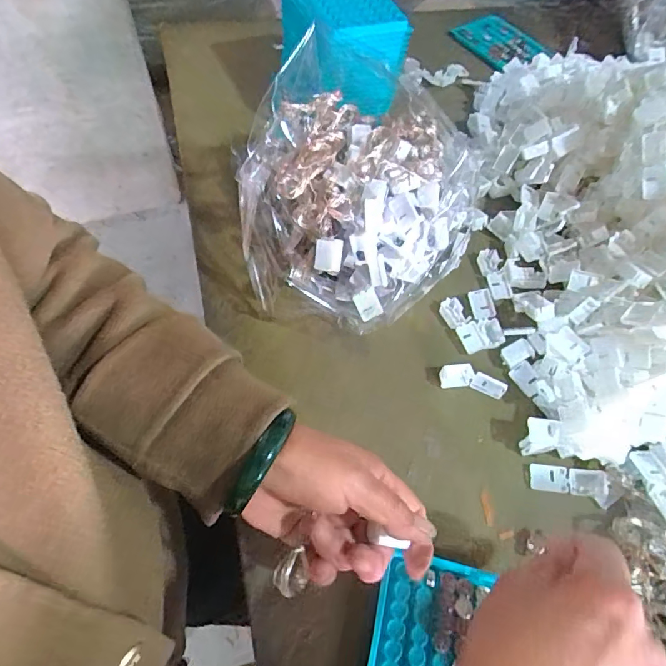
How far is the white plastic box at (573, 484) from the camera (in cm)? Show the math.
Opposite edges: (529, 478), (608, 487)
Actual span ≈ 6.2 cm
Span in pixels = sqrt((608 - 529)^2 + (487 - 478)^2) = 80 px
Focal length ≈ 460 px
Depth = focal length * actual span / span in pixels = 460 * 6.2 / 80 = 35.6 cm
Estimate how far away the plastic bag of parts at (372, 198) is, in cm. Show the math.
Opposite edges: (311, 27), (311, 312)
Actual span ≈ 23.7 cm
Span in pixels = 312 - 27 = 285 px
Depth = focal length * actual span / span in pixels = 460 * 23.7 / 285 = 38.3 cm
